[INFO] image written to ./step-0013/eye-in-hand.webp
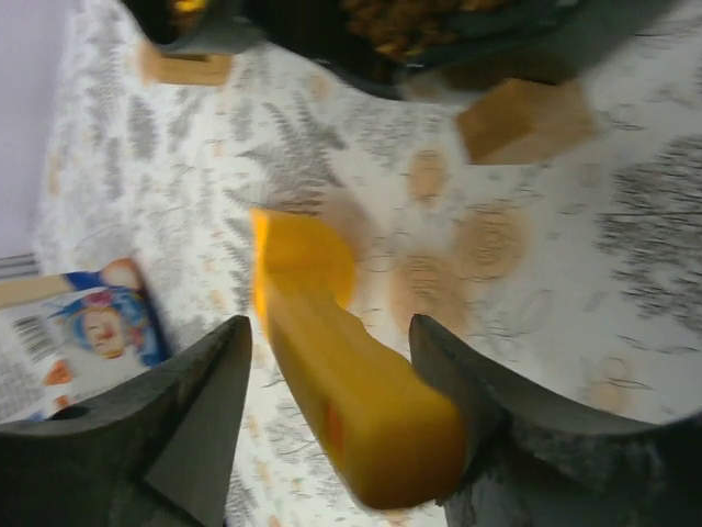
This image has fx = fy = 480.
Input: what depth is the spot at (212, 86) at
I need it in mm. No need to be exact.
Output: 294mm
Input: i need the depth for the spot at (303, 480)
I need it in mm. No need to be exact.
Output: 308mm
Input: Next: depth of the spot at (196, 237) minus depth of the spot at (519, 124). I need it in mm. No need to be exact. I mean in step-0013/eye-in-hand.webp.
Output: 237mm
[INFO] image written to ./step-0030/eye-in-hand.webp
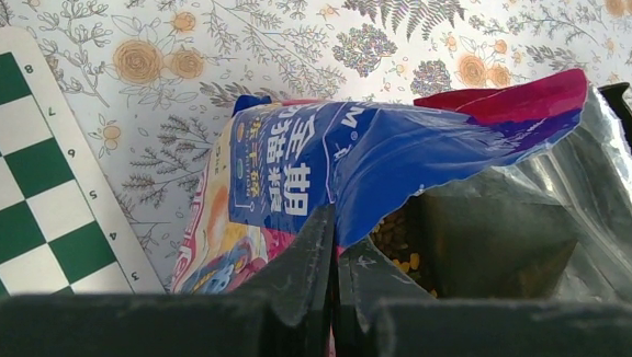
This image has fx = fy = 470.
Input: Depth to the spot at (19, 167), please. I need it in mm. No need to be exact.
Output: 372mm
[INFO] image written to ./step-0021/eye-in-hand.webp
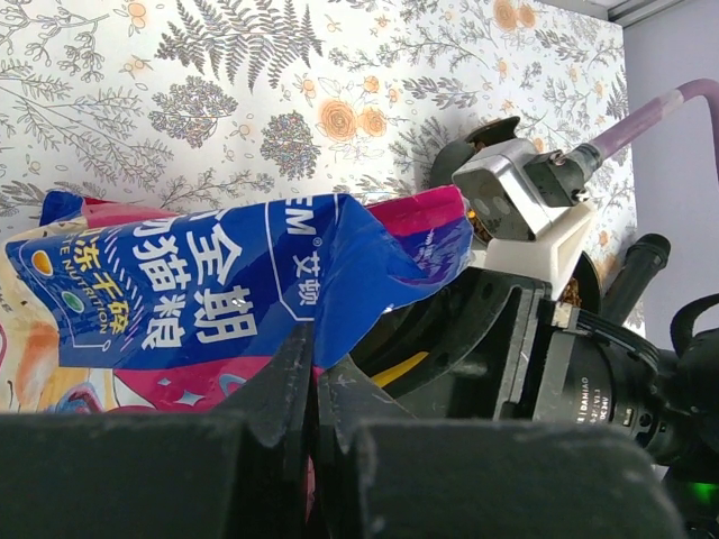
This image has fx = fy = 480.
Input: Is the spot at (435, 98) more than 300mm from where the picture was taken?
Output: yes
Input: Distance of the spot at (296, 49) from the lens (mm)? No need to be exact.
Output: 444mm
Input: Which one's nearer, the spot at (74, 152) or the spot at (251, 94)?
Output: the spot at (74, 152)
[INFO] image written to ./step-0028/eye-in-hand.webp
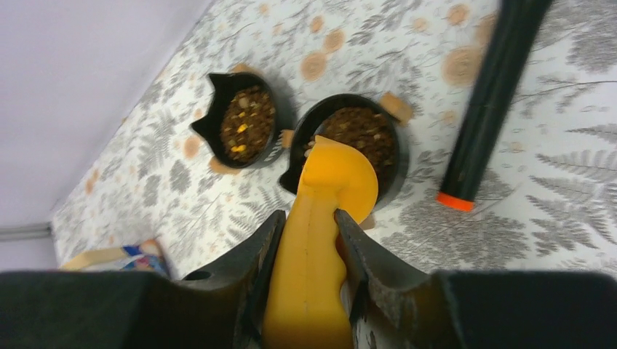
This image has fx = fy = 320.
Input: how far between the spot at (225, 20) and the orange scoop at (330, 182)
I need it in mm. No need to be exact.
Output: 441mm
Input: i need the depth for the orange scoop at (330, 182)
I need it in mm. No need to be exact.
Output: 184mm
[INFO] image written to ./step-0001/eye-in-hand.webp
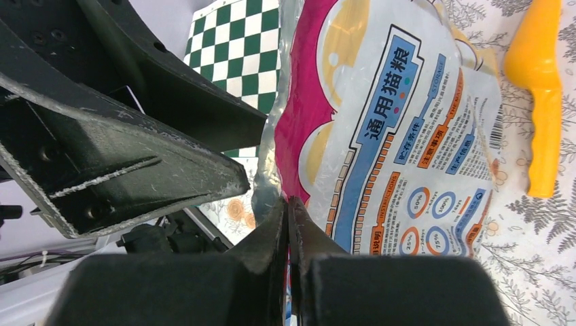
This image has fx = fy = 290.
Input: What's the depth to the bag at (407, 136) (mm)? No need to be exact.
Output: 165mm
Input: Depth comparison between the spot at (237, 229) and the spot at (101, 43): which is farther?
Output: the spot at (237, 229)
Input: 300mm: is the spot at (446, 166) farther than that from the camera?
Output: no
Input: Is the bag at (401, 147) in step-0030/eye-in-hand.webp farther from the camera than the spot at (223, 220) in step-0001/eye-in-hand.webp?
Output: no
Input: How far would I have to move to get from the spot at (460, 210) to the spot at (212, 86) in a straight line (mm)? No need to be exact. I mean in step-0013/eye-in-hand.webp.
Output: 188mm
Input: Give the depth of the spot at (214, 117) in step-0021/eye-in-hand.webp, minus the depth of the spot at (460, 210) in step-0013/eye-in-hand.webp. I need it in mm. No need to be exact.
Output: 206mm
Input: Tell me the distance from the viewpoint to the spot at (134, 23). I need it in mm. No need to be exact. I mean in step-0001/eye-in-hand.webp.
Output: 157mm
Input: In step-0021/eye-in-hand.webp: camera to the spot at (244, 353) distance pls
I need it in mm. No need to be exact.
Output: 162mm
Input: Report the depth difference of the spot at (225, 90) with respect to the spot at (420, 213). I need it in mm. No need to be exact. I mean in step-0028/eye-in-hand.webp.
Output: 100mm
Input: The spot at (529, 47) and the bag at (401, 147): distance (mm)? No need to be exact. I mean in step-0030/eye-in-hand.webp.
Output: 522mm
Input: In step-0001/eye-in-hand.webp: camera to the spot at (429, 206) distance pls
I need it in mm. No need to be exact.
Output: 203mm
